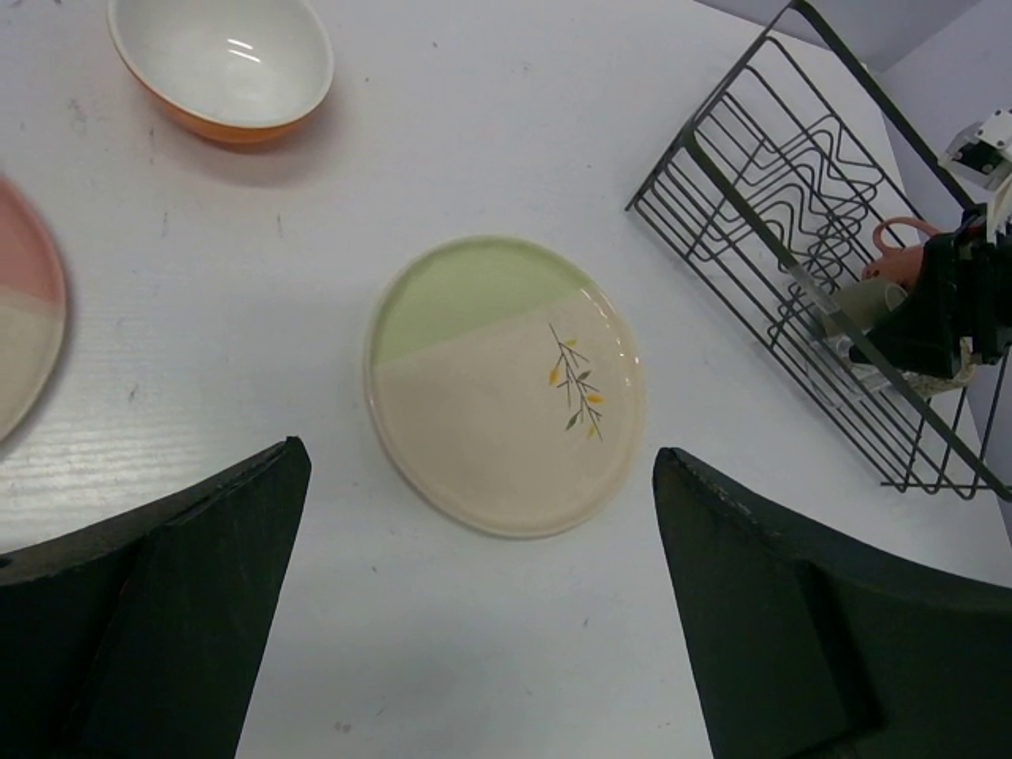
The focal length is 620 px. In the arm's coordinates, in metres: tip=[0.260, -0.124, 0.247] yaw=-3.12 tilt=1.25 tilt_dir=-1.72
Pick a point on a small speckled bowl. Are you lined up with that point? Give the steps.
Small speckled bowl: pixel (241, 70)
Spot straight below the gripper: (306, 533)
Gap right in the picture ≈ -0.077 m
Gap up in the picture ≈ 0.280 m
Picture right, in the arm's axes = (cos(yaw), sin(yaw)) = (cos(-3.12), sin(-3.12)) = (-1.000, -0.022)
Picture up, in the arm's axes = (-sin(yaw), cos(yaw)) = (0.022, -1.000)
Move = gap right * picture right + gap up * picture up = -0.077 * (-1.000, -0.022) + 0.280 * (0.022, -1.000) = (0.083, -0.278) m
New position = tip + move = (0.260, -0.124) + (0.083, -0.278) = (0.343, -0.402) m
Distance to move = sqrt(0.083^2 + (-0.278)^2) = 0.290 m
Lined up (within 0.02 m)? 0.290 >= 0.02, so no
